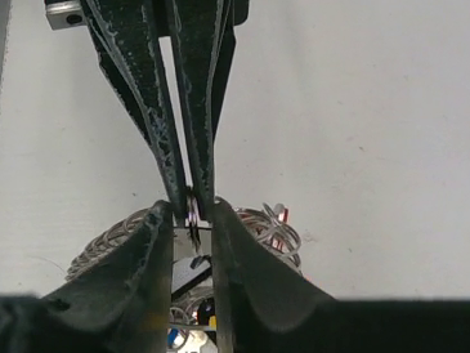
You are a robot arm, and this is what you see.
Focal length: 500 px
Distance the end effector must still advance to draw even with the silver key, in centimeters? 1.9 centimetres
